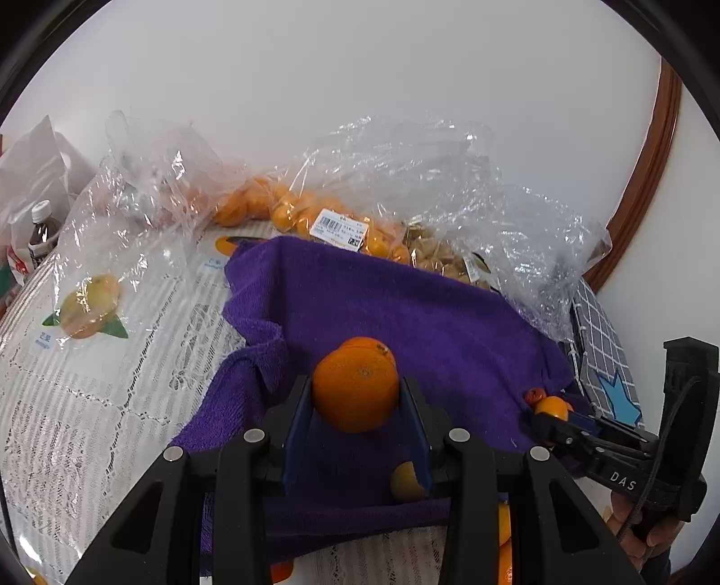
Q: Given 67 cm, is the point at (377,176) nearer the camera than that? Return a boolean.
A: True
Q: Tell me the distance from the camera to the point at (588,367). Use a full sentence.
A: Seen from the camera, the point at (588,367) lies at a depth of 29.7 cm.
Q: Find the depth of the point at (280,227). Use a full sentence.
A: The point at (280,227) is at a depth of 29.5 cm.
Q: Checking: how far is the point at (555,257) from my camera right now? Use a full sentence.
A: The distance from the camera to the point at (555,257) is 29.5 cm.
